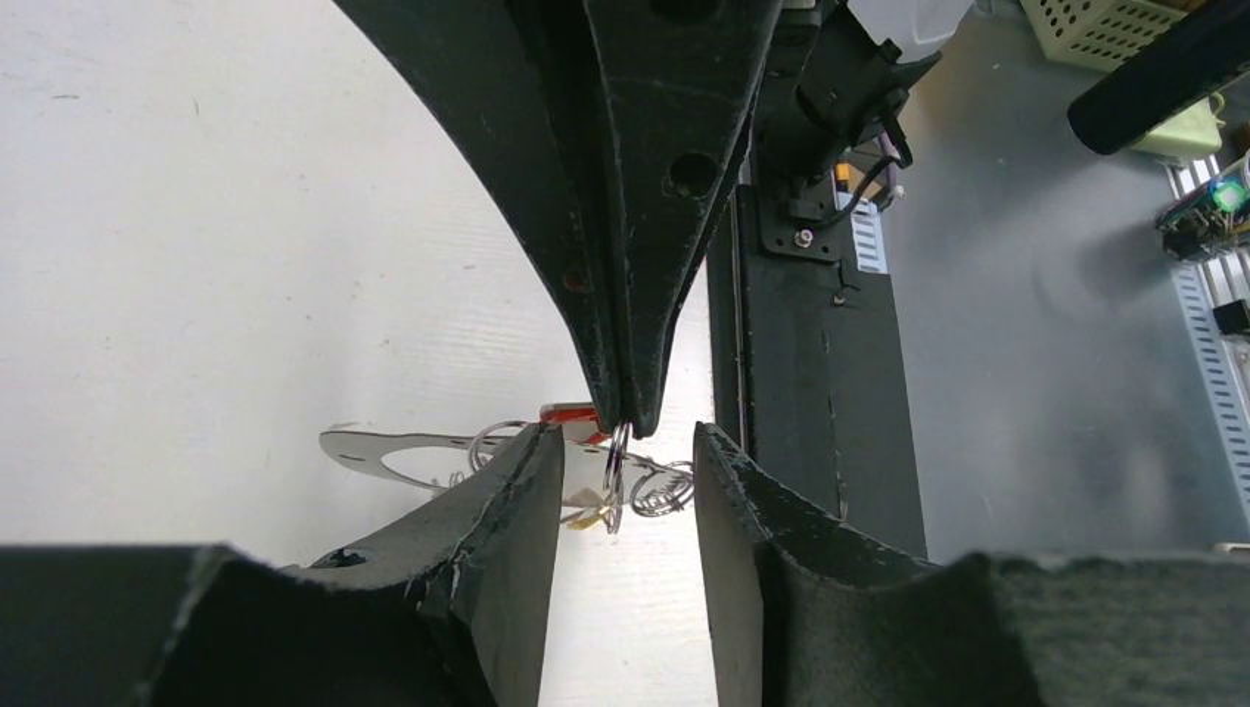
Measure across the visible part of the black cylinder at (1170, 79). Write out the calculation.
Real size ≈ 6.6 cm
Edges: (1149, 46), (1187, 106)
Apparent size = sqrt((1187 - 1149)^2 + (106 - 46)^2) = 71 px
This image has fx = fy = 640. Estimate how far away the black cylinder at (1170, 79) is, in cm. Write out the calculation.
Depth = focal length * real size / apparent size = 640 * 6.6 / 71 = 59.5 cm
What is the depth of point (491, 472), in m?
0.11
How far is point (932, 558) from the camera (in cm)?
44.6
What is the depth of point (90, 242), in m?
0.36
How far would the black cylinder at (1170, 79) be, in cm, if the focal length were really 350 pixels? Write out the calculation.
Depth = focal length * real size / apparent size = 350 * 6.6 / 71 = 32.5 cm
